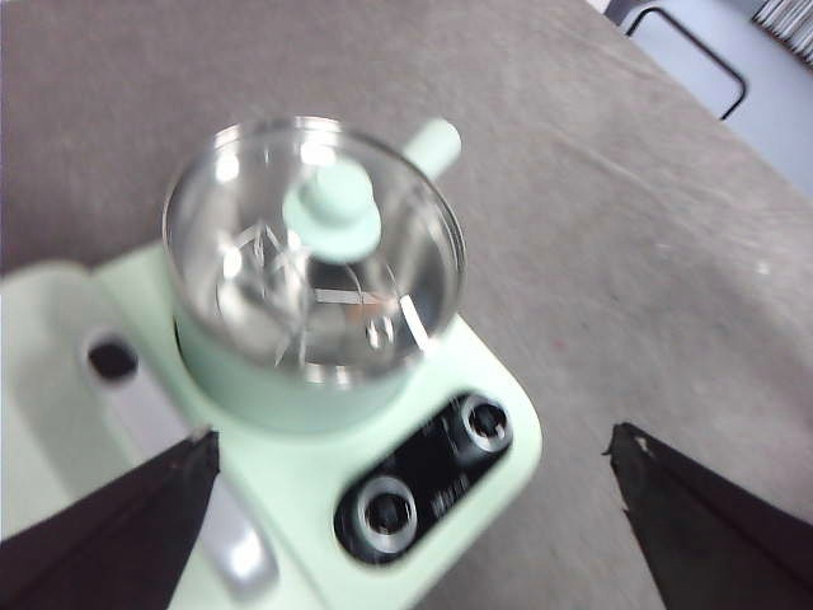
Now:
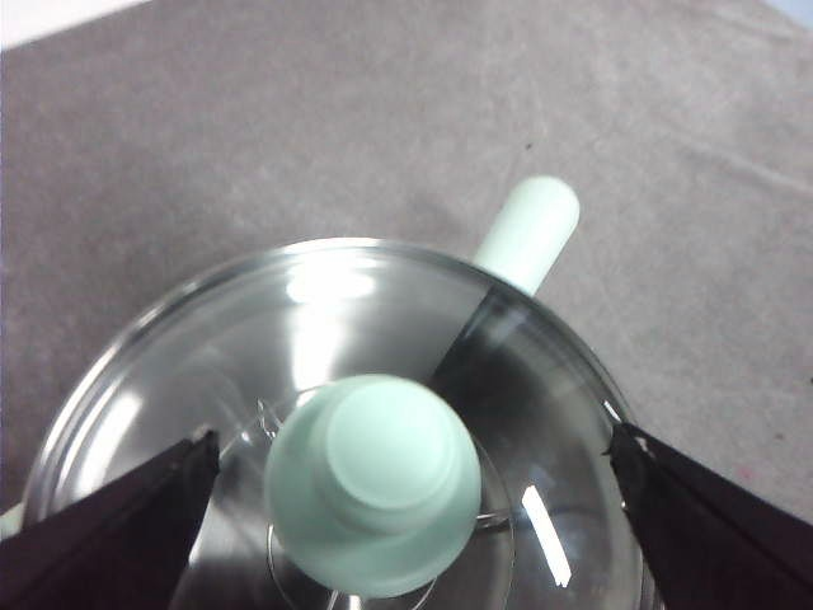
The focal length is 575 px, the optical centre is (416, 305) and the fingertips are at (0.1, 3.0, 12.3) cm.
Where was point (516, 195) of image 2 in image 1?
[424, 125]
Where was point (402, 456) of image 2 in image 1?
[349, 193]
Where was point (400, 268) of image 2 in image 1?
[352, 145]
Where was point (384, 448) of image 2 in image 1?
[342, 188]
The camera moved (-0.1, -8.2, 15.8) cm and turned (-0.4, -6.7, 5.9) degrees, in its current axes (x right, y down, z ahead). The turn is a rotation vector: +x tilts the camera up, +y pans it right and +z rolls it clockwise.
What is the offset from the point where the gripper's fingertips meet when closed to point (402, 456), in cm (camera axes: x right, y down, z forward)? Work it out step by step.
Match in image 1: (349, 193)
Lens distortion: small
Without the rotation = (349, 193) rotated by (0.4, 6.7, -5.9) degrees = (405, 194)
Shift in y = 194 − 456 = -262 px
Pixels from centre = 194 − 305 = -111 px
Depth = (focal length × move down − pixels from centre × move ahead) ÷ shift = (575 × (-8.2) − (-111) × 15.8) ÷ (-262) = (-4715 − (-1753.8)) ÷ (-262) = -2961.2 ÷ (-262) = 11.3 cm
Right of the camera = (x − centre x) × depth ÷ focal length = (402 − 416) × 11.3 ÷ 575 = -0.3 cm
Down from the camera = (y − centre y) × depth ÷ focal length = (456 − 305) × 11.3 ÷ 575 = 3.0 cm
From the fingertips = (right, down, depth) − fingertips = (-0.3, 3.0, 11.3) − (0.1, 3.0, 12.3) = (-0.4, 0.0, -1.0) cm
Between the fingers? yes
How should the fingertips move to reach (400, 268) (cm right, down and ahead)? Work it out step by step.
Match in image 1: (352, 145)
Lens distortion: small
Without the rotation = (352, 145) rotated by (0.4, 6.7, -5.9) degrees = (403, 146)
Shift in y = 146 − 268 = -122 px
Pixels from centre = 146 − 305 = -159 px
Depth = (focal length × move down − pixels from centre × move ahead) ÷ shift = (575 × (-8.2) − (-159) × 15.8) ÷ (-122) = (-4715 − (-2512.2)) ÷ (-122) = -2202.8 ÷ (-122) = 18.1 cm
Right of the camera = (x − centre x) × depth ÷ focal length = (400 − 416) × 18.1 ÷ 575 = -0.5 cm
Down from the camera = (y − centre y) × depth ÷ focal length = (268 − 305) × 18.1 ÷ 575 = -1.2 cm
From the fingertips = (right, down, depth) − fingertips = (-0.5, -1.2, 18.1) − (0.1, 3.0, 12.3) = (-0.6, -4.2, 5.8) cm
Between the fingers? no
